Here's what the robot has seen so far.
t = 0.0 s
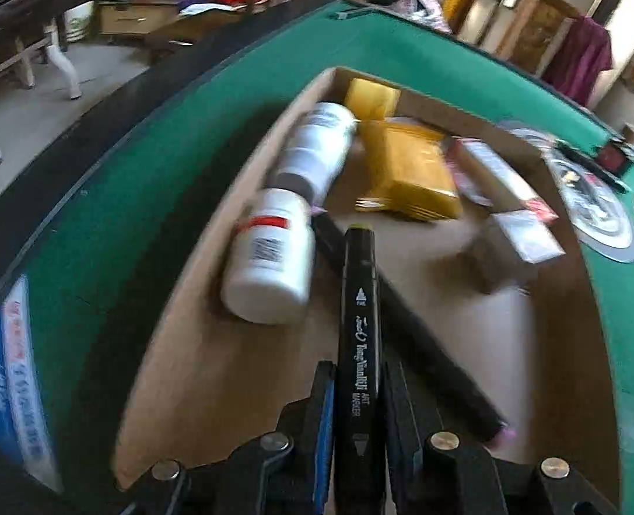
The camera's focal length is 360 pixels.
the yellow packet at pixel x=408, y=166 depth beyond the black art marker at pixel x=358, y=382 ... 3.6 in
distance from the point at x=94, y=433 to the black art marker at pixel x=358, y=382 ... 4.3 in
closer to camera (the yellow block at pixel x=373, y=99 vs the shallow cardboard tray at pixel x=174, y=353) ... the shallow cardboard tray
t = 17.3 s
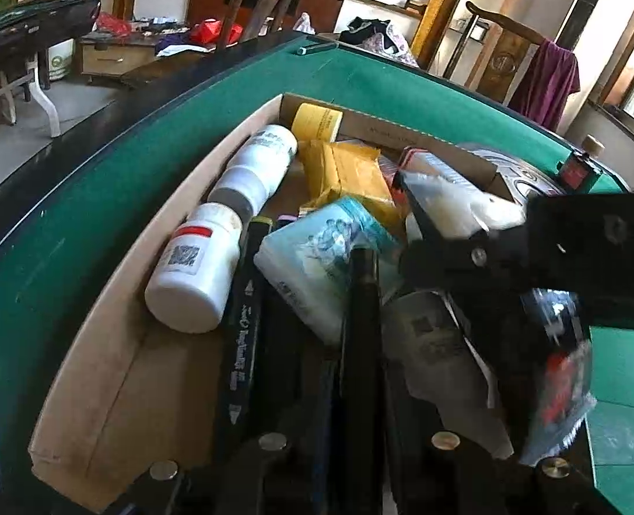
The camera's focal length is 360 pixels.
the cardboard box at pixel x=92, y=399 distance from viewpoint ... 4.1 in
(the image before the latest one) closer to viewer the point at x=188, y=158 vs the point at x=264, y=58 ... the point at x=188, y=158
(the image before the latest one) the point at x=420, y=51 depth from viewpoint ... 18.2 in
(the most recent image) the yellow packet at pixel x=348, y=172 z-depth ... 8.2 in
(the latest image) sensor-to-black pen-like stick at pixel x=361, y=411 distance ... 3.7 in
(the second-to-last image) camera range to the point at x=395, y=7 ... 59.5 in
